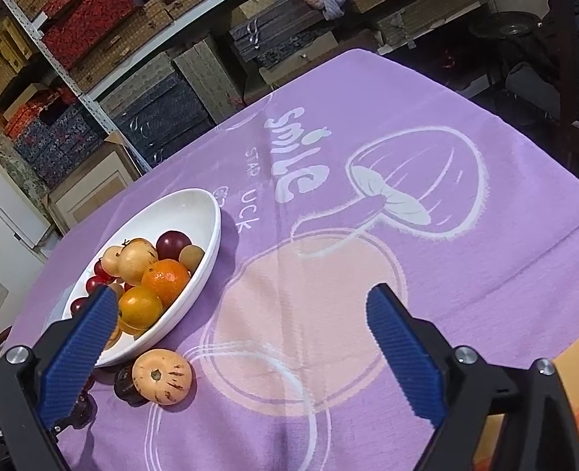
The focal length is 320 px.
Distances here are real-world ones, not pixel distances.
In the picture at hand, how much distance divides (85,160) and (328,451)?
1576 mm

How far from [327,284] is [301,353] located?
5.8 cm

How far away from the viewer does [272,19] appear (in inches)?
42.89

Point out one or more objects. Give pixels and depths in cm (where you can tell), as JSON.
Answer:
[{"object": "plate", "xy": [202, 270], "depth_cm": 27.2}, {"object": "wooden chair", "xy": [567, 45]}, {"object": "speckled fruit", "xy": [162, 378], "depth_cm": 21.4}]

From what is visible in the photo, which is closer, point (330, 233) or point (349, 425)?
point (349, 425)

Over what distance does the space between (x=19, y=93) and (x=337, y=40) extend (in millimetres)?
1758

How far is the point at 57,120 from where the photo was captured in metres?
1.267

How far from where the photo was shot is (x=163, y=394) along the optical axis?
0.208 metres

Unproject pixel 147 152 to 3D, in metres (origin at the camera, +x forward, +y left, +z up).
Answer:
(1.402, 0.674, 0.392)

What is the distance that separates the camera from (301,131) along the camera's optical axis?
446 millimetres

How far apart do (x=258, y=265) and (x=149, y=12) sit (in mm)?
1247

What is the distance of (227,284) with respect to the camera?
0.981 feet

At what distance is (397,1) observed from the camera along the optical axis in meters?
1.004

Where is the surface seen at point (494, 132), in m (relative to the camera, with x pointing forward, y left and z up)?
(0.248, -0.197, 0.088)

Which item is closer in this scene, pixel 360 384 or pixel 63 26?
pixel 360 384

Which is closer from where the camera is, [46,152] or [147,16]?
[147,16]

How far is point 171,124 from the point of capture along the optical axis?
4.383ft

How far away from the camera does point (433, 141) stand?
286mm
